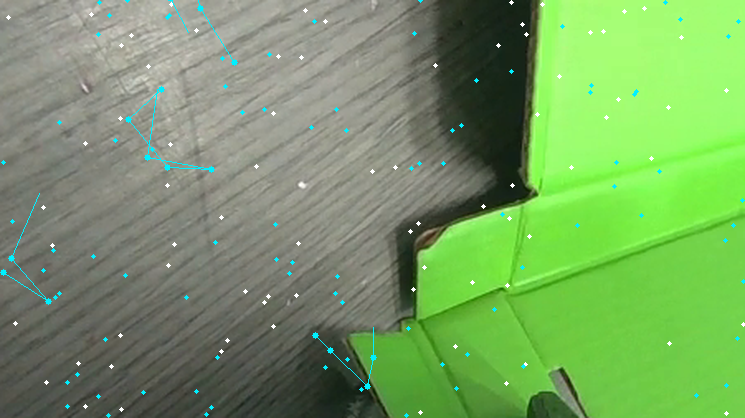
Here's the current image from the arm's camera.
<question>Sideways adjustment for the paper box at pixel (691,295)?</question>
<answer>Close to 0.065 m to the right.</answer>
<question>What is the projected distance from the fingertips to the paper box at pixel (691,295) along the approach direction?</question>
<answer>Close to 0.049 m.</answer>
